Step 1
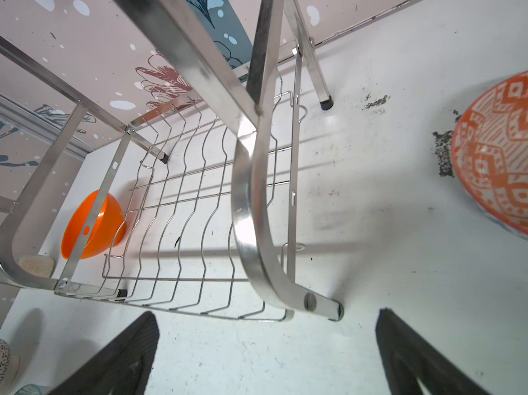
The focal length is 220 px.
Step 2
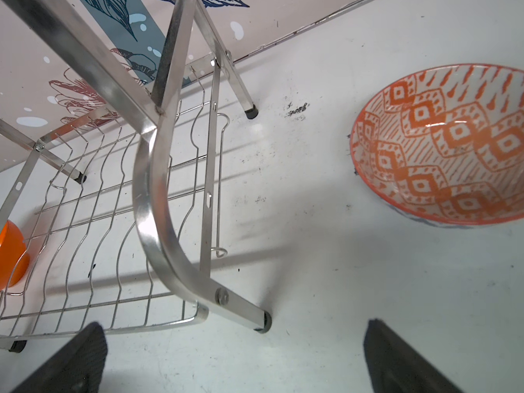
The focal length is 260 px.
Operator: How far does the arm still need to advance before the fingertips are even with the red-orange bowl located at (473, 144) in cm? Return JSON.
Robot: {"estimate_cm": 12.4}
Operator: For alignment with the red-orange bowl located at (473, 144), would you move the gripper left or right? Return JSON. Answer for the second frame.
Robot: {"estimate": "right"}
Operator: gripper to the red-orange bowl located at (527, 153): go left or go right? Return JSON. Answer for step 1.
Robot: {"estimate": "right"}
